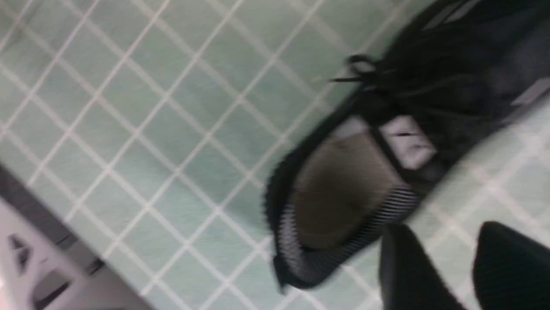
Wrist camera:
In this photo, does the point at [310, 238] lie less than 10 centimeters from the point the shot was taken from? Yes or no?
no
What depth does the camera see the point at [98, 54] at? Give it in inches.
13.2 inches
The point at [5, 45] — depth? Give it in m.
0.351 meters
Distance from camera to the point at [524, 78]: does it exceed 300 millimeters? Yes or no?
no
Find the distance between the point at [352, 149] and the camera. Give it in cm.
28.7 centimeters
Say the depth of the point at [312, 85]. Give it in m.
0.305 meters
